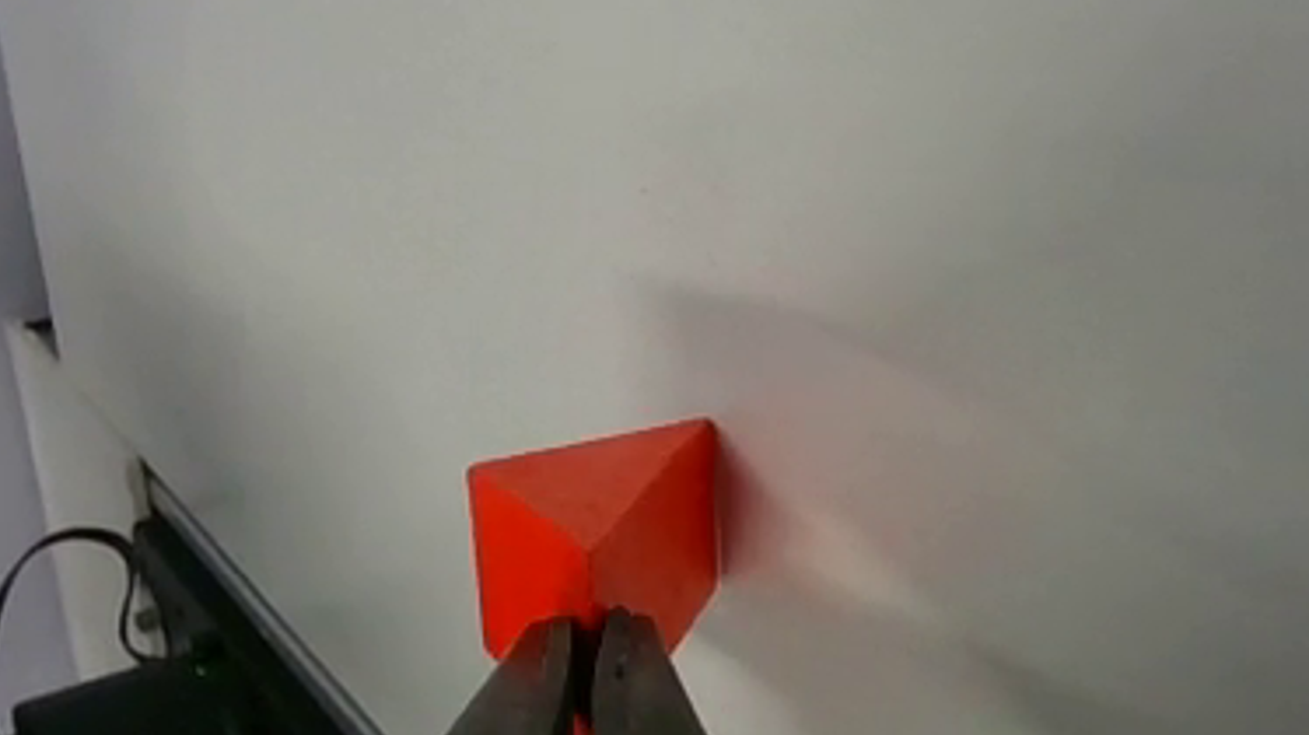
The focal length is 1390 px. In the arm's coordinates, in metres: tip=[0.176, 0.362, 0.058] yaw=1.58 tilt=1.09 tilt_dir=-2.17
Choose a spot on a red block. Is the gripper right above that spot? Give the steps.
Red block: pixel (586, 530)
Going straight down, the gripper lands at: (846, 575)
Offset right in the image ≈ -0.005 m
Offset up in the image ≈ 0.012 m
Image right, in the arm's axes = (cos(yaw), sin(yaw)) = (cos(1.58), sin(1.58)) = (-0.009, 1.000)
Image up, in the arm's axes = (-sin(yaw), cos(yaw)) = (-1.000, -0.009)
Move = offset right * image right + offset up * image up = -0.005 * (-0.009, 1.000) + 0.012 * (-1.000, -0.009) = (-0.012, -0.005) m
Target = tip + move = (0.176, 0.362) + (-0.012, -0.005) = (0.164, 0.357) m
Length of the move = sqrt((-0.012)^2 + (-0.005)^2) = 0.013 m
Lined up (within 0.02 m)? 0.013 < 0.02, so yes
